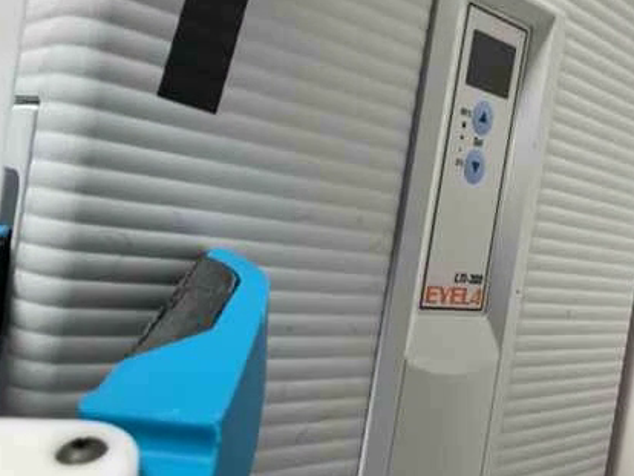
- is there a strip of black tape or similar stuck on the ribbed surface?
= Yes, there's a black strip near the top of the ribbed surface.
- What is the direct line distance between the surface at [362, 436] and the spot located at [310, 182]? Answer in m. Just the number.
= 0.067
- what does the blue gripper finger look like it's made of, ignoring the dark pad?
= Hard plastic, maybe 3D printed
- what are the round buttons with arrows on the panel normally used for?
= They're normally used to adjust a setting up or down.
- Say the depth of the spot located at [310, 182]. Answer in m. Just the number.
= 0.154
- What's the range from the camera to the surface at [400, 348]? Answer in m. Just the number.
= 0.178
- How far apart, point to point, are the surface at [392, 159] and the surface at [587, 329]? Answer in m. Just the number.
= 0.102
